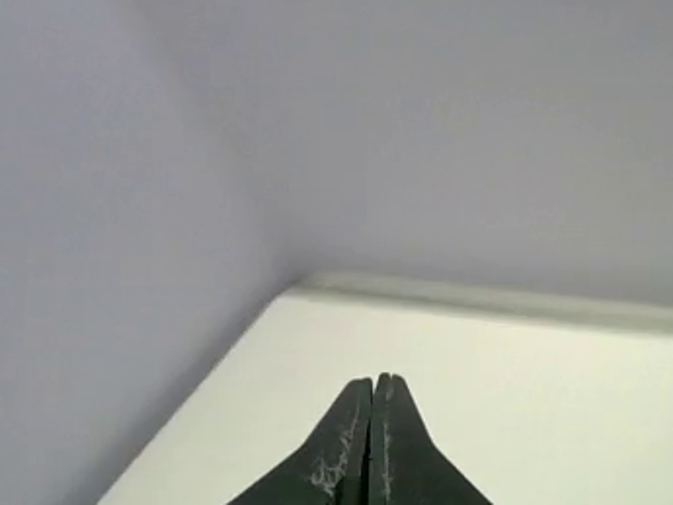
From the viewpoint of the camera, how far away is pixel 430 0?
681 mm

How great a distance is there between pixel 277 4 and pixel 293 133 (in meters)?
0.171

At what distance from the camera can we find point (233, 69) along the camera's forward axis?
90.7cm

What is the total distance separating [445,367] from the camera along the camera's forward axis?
2.692ft

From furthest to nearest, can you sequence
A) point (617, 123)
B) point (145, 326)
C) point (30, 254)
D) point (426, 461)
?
point (145, 326) → point (30, 254) → point (617, 123) → point (426, 461)

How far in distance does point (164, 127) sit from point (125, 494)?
448mm

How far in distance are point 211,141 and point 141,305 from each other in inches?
9.07

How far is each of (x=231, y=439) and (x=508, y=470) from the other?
1.108 ft

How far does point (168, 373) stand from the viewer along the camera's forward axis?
103.0 cm

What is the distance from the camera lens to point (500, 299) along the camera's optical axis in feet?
2.900

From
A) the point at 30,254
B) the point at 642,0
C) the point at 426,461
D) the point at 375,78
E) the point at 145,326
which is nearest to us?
the point at 426,461

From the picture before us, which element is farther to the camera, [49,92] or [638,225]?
[49,92]

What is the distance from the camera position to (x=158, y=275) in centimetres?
101.2

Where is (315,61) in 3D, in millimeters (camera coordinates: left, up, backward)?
(21, 198, -820)

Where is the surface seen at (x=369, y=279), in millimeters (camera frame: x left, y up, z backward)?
(-45, -37, -1029)

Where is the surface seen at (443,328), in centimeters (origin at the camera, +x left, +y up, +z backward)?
(-12.4, -8.8, -87.7)

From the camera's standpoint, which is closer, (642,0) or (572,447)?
(642,0)

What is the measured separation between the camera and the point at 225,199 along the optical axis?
42.46 inches

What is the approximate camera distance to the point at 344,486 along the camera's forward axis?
0.090m

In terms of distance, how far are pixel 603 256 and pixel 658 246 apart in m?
0.063

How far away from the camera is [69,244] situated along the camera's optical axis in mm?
924

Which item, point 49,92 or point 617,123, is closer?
point 617,123

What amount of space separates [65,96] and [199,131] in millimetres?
180
